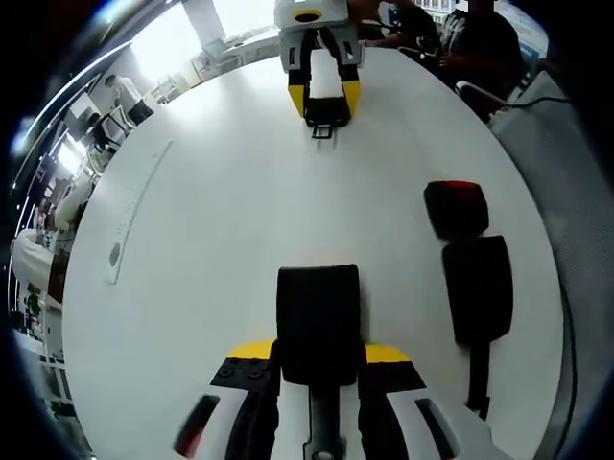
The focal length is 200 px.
point (316, 404) camera distance: 0.091 m
straight-line distance point (419, 183) to point (357, 106): 0.148 m
point (351, 144) compared to point (237, 105), nearer: point (351, 144)
direct distance point (351, 144)–point (237, 105): 0.240 m
proximity winner point (357, 106) vs point (180, 289): point (180, 289)
point (419, 183) depth from viewpoint: 0.167 m
